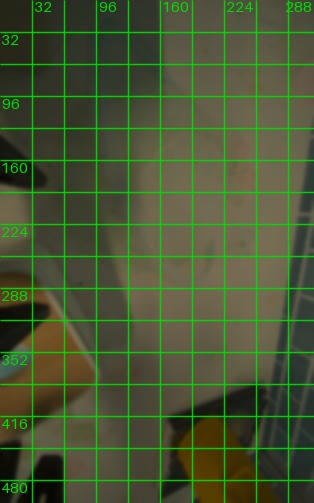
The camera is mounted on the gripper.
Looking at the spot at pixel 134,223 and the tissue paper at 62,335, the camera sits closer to the tissue paper at 62,335.
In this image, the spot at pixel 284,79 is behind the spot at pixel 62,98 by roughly 7.9 centimeters.
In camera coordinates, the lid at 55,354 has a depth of 12.4 centimeters.
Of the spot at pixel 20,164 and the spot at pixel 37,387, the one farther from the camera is the spot at pixel 37,387.
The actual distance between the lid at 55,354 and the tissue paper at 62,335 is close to 1.5 centimeters.
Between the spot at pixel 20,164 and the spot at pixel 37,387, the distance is 14.5 centimeters.
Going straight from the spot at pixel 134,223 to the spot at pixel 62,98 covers 11.8 centimeters.
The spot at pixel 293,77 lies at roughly 22.6 centimeters from the camera.
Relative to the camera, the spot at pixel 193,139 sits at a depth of 19.4 centimeters.
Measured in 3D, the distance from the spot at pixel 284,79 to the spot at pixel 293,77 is 1.6 centimeters.
